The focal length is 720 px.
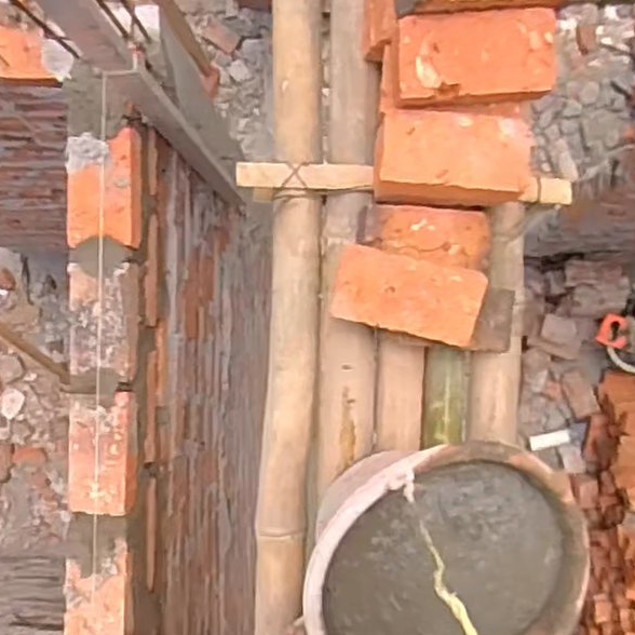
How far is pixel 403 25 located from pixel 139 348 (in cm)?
51.4

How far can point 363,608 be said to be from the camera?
2.370 ft

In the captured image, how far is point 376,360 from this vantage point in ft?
2.97

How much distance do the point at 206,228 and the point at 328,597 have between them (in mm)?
904

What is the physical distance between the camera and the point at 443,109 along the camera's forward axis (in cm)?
78.6

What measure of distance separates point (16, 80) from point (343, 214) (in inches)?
23.57

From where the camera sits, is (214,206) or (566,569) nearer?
(566,569)

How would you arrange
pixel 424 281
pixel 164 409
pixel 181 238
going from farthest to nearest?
pixel 181 238 > pixel 164 409 > pixel 424 281

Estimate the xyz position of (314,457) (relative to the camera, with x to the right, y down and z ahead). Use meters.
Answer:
(-0.003, 0.177, 0.896)

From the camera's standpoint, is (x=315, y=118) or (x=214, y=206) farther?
(x=214, y=206)

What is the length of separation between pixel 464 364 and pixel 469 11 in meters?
0.41

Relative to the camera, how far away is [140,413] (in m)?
0.96

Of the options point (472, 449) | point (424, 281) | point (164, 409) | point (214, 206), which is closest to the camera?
point (472, 449)

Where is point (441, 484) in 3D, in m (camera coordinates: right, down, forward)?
(0.128, 0.173, 0.736)

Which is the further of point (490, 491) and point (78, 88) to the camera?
point (78, 88)

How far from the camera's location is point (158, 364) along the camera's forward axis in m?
1.03

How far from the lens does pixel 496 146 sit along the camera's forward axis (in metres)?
0.78

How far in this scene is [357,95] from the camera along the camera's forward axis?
88.2 cm

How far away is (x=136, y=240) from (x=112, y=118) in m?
0.16

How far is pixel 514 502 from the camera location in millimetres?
739

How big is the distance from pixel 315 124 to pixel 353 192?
0.336ft

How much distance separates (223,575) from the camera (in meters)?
1.59

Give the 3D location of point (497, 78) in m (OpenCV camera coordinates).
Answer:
(0.188, -0.249, 0.766)
